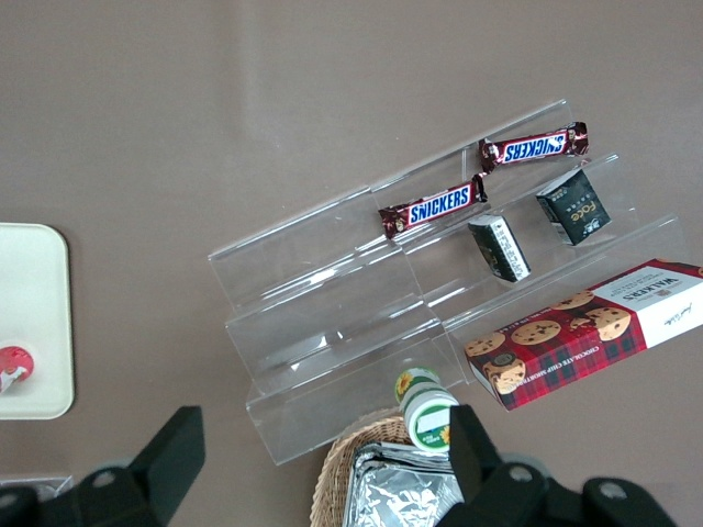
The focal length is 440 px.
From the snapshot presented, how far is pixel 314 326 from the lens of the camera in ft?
1.930

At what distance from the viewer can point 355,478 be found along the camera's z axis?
550 mm

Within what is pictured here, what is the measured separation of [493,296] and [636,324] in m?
0.201

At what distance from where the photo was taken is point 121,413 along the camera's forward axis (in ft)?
1.928

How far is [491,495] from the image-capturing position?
0.094 meters

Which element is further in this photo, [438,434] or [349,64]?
[349,64]

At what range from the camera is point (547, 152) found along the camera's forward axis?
0.542 meters

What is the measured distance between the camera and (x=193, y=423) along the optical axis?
13.1cm

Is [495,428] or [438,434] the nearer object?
[438,434]

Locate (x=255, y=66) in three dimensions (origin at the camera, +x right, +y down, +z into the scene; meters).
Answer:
(-0.128, -0.242, 0.545)

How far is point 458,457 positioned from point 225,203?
49.7cm

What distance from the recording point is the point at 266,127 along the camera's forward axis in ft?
1.823

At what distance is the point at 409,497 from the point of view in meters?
0.556

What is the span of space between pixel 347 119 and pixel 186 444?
0.495 meters

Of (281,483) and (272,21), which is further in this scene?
(281,483)

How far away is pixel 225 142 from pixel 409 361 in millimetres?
356

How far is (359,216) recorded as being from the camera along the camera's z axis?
1.886ft

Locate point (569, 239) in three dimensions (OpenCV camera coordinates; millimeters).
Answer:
(240, -23, 498)

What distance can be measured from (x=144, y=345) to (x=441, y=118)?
49.2 centimetres

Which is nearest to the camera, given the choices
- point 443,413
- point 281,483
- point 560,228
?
point 443,413

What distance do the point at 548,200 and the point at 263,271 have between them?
358mm

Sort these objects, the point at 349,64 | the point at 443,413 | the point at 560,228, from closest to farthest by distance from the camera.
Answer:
1. the point at 443,413
2. the point at 560,228
3. the point at 349,64

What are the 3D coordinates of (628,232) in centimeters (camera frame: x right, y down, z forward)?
(32.8, -3.4, 53.2)
